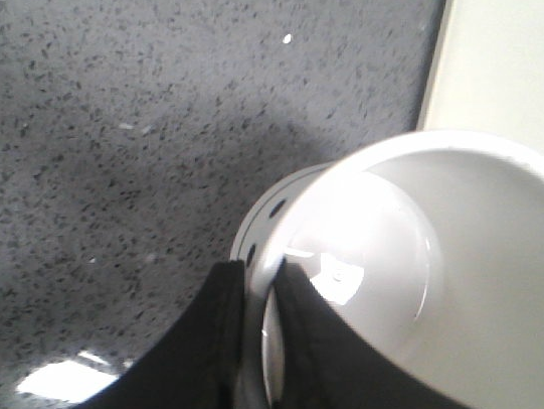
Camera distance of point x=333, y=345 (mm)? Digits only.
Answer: 82
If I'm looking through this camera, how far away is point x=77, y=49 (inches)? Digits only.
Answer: 7.3
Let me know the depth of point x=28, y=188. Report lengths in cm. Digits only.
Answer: 17.7
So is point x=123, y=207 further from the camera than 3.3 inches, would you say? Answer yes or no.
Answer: yes
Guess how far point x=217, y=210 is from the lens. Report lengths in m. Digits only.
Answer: 0.209
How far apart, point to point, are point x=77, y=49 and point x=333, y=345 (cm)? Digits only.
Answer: 15.7
